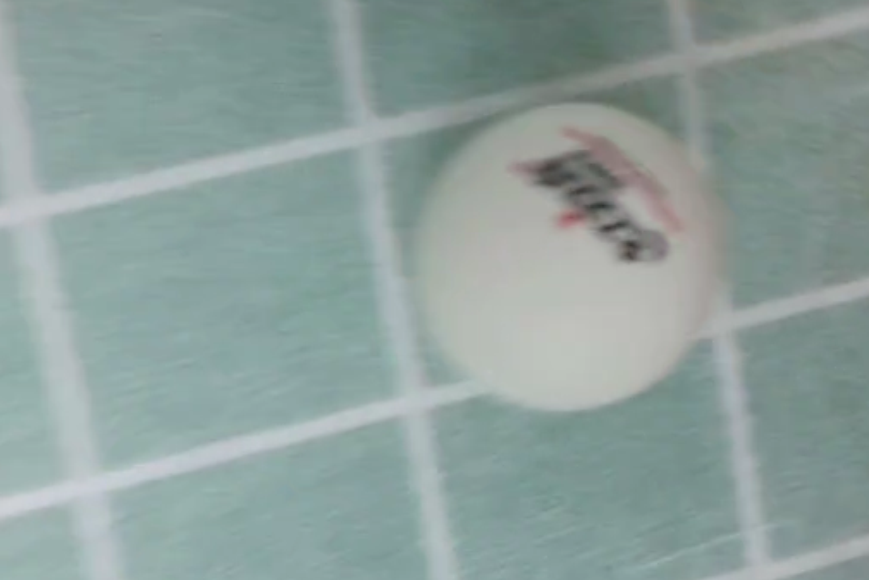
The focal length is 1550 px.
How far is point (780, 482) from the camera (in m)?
0.23
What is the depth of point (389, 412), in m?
0.22
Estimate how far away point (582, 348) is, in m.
0.19
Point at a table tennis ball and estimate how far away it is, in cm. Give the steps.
Pixel: (568, 262)
Edges: (415, 271), (720, 243)
Span in pixels = sqrt((720 - 415)^2 + (271 - 243)^2) = 306 px
Physical span: about 3.8 cm
Depth = focal length * physical span / span in pixels = 1550 * 3.8 / 306 = 19.2 cm
